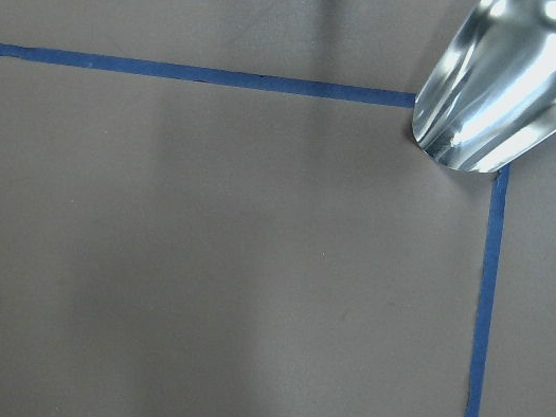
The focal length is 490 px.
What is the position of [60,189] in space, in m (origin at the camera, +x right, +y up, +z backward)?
(-0.151, 0.013, -0.335)

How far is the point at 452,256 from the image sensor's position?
0.34 m

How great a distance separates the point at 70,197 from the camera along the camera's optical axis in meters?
0.34

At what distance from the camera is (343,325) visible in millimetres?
338

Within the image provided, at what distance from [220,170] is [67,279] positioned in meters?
0.13

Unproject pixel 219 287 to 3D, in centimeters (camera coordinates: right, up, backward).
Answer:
(-4.0, -5.4, -33.7)

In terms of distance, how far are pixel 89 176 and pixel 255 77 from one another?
0.439 feet

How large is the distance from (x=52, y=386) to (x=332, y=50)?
303 mm

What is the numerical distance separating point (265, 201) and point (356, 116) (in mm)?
85

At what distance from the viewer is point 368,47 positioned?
336 millimetres

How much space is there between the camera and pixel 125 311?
1.103 feet

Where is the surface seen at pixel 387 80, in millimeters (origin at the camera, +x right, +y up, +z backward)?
(74, 87, -336)

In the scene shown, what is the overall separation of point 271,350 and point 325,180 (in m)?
0.12

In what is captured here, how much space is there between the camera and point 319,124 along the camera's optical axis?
1.102 feet

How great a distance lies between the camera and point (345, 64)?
1.101 feet

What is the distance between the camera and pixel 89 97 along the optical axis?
334mm

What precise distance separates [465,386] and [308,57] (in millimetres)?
248

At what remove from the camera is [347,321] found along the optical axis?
1.108 ft
